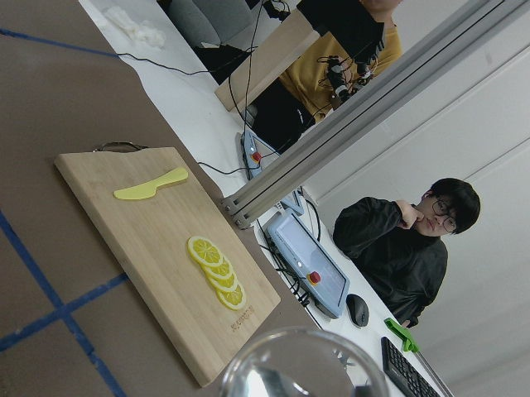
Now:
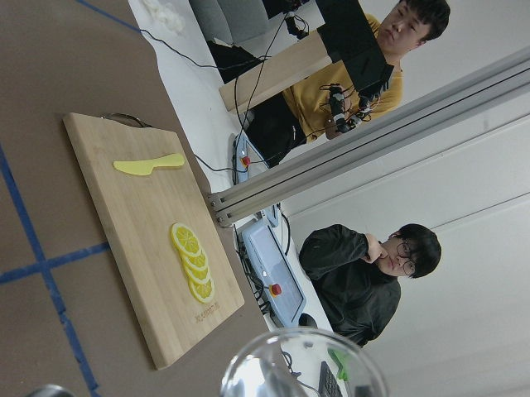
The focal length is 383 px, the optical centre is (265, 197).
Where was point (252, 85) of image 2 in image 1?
[245, 80]
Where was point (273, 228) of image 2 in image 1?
[300, 217]
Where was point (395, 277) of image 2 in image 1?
[437, 237]
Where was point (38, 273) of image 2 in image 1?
[59, 320]
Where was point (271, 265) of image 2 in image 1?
[305, 254]
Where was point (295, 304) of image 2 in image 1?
[338, 288]
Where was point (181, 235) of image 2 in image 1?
[199, 247]
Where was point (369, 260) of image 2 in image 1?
[406, 226]
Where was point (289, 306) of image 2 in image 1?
[332, 291]
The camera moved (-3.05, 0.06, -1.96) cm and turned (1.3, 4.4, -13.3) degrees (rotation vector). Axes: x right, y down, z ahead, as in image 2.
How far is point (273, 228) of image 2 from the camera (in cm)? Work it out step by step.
Same point in image 1: (300, 217)
Lens distortion: small
Corrected for the turn = (300, 217) rotated by (-1.3, -4.4, 13.3) degrees = (264, 230)
Disparity in x = 264 − 273 = -9 px, too small to triangulate
Depth ≈ 125.0 cm
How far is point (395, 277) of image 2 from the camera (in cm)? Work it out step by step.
Same point in image 1: (437, 237)
Lens distortion: small
Corrected for the turn = (437, 237) rotated by (-1.3, -4.4, 13.3) degrees = (389, 279)
Disparity in x = 389 − 395 = -6 px, too small to triangulate
Depth ≈ 159.7 cm
